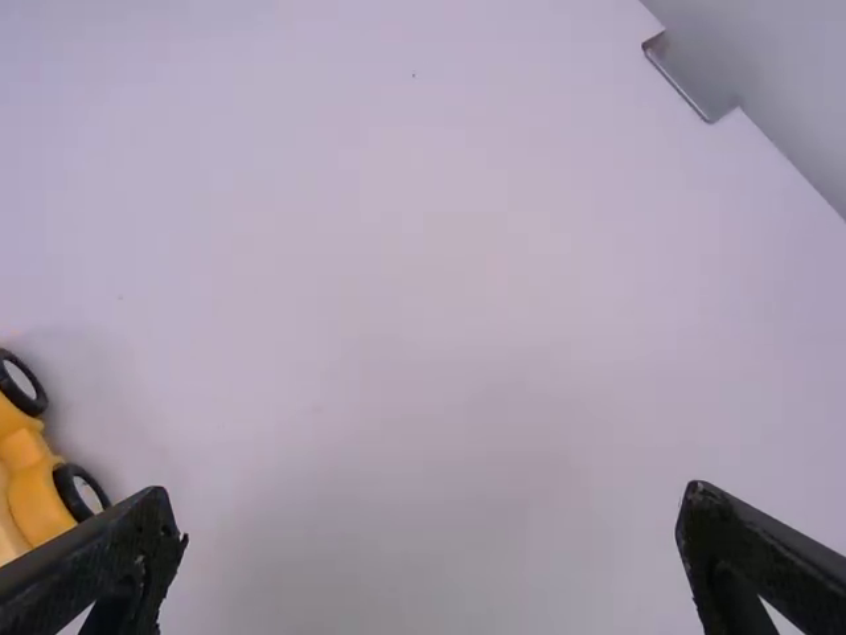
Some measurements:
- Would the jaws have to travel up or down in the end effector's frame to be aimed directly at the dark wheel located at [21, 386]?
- down
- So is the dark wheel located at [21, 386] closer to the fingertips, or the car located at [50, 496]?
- the car
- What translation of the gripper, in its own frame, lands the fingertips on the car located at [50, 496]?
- left: 11.4 cm, down: 4.2 cm, forward: 4.6 cm
